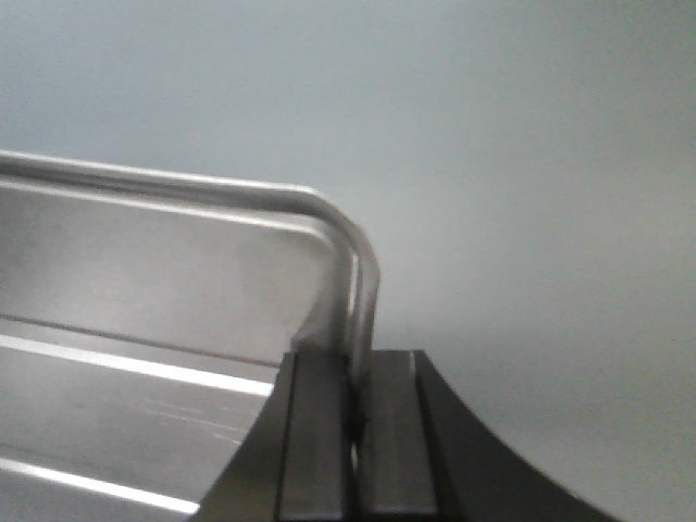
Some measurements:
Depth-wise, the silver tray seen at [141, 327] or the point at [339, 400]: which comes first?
The point at [339, 400]
